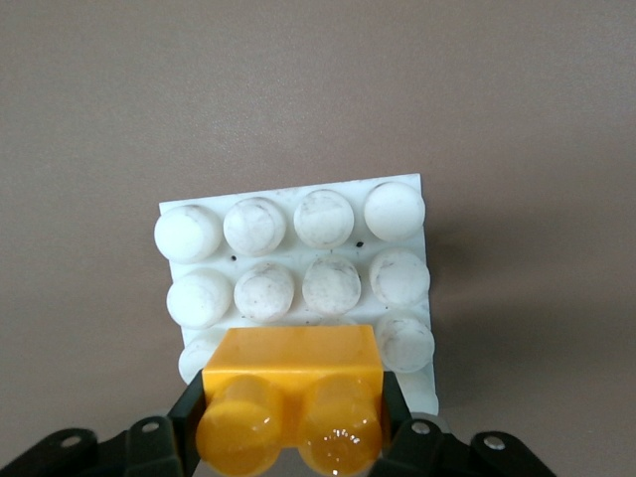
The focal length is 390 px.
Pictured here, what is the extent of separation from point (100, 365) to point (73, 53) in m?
0.16

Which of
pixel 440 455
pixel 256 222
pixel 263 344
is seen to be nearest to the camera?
pixel 440 455

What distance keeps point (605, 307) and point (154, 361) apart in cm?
24.1

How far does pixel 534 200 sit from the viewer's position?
0.19m

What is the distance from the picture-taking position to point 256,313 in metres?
0.18

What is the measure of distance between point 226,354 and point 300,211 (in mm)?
68

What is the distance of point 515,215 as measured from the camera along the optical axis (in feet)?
0.63

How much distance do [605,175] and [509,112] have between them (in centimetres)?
5.8

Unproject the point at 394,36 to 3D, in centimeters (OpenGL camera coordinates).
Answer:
(3.4, 9.7, -18.0)

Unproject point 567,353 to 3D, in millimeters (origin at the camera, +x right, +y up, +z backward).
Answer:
(131, -59, -203)

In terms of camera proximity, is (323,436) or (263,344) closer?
(323,436)

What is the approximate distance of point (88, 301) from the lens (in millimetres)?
203

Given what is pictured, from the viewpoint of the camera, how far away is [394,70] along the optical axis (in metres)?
0.18

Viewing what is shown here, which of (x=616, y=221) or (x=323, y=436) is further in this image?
(x=616, y=221)

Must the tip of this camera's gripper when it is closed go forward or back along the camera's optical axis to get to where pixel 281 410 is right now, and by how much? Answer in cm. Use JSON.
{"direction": "back", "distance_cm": 3.7}

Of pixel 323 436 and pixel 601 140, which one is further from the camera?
pixel 601 140

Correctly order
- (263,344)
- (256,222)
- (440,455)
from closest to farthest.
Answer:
(440,455)
(263,344)
(256,222)

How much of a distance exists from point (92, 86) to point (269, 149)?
91mm

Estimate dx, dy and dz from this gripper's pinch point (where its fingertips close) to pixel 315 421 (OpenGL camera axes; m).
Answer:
(0.009, 0.007, 0.047)

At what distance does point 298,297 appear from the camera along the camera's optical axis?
196mm

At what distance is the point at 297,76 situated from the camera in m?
0.18

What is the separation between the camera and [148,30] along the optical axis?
181 millimetres

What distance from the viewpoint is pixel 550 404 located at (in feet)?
0.68

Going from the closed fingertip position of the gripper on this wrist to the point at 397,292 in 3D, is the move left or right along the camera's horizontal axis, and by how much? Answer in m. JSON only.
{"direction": "right", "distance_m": 0.045}

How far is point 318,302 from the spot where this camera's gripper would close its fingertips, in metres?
0.04

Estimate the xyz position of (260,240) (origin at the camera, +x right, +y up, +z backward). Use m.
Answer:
(-0.027, 0.001, -0.174)

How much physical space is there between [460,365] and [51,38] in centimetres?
26.2
